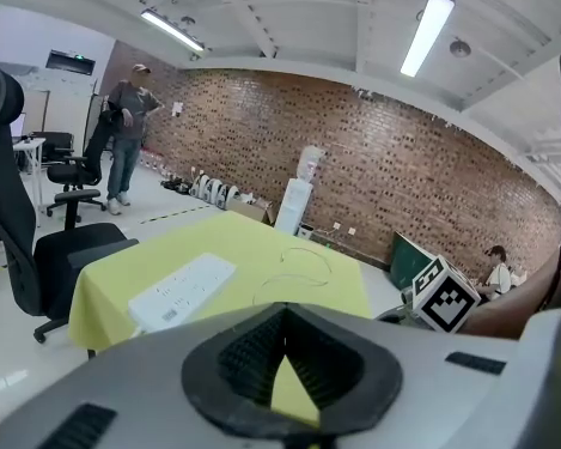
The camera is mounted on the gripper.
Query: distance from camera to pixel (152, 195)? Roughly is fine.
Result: 2.43 meters
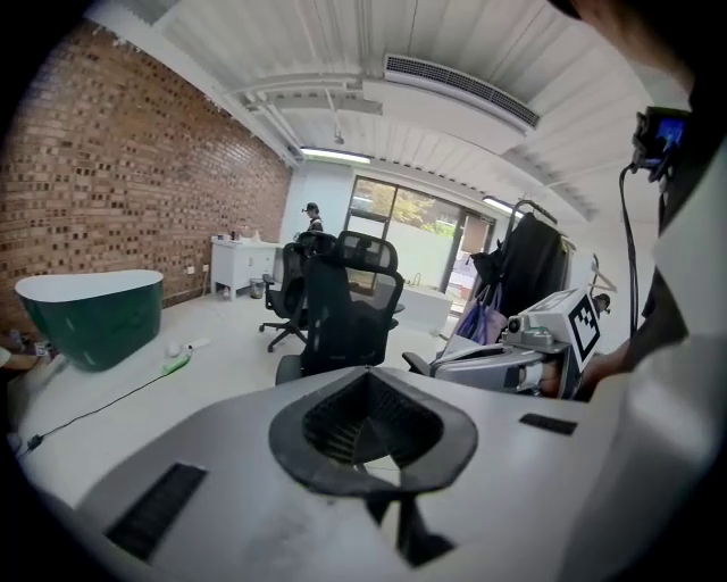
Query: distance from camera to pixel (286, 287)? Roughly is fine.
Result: 1.28 meters
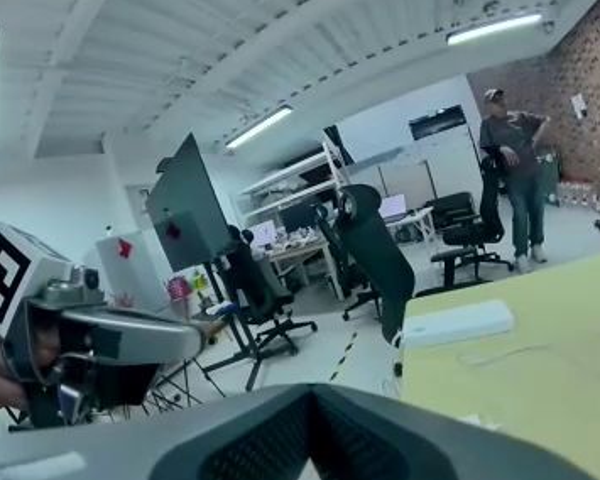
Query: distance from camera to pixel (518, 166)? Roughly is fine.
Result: 1.80 meters
